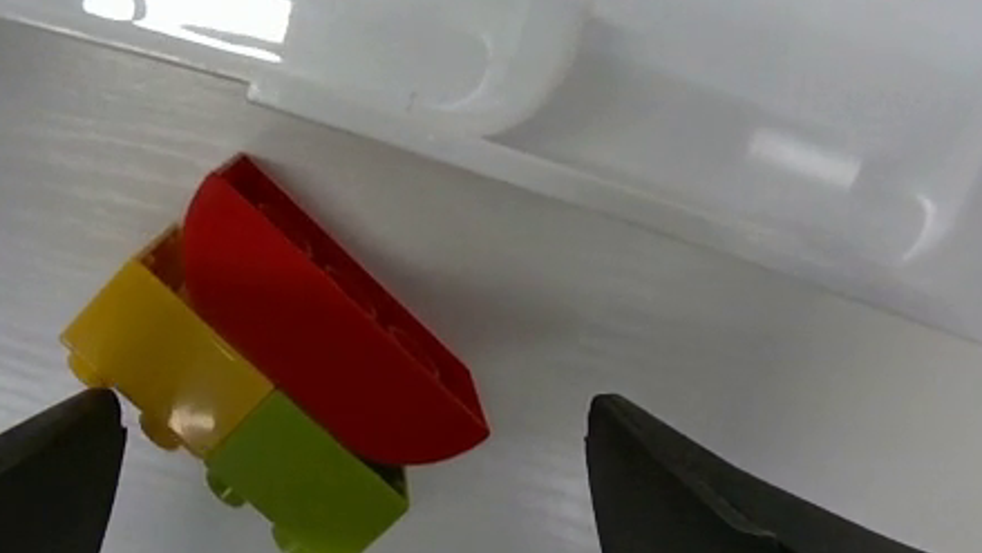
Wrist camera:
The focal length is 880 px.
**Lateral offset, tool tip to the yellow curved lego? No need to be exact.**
34 mm to the left

